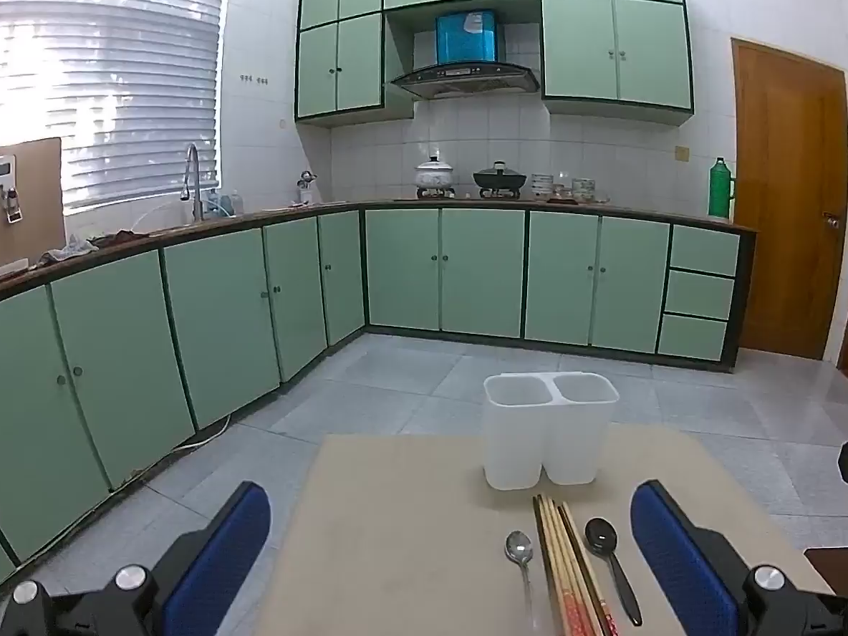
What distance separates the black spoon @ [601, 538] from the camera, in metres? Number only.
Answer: 0.410
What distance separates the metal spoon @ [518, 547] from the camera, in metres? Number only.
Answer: 0.417
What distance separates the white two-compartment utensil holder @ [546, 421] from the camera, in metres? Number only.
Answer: 0.468
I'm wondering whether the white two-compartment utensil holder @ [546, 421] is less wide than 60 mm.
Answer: nope
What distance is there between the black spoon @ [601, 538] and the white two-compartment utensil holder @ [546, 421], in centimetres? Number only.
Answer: 14.0
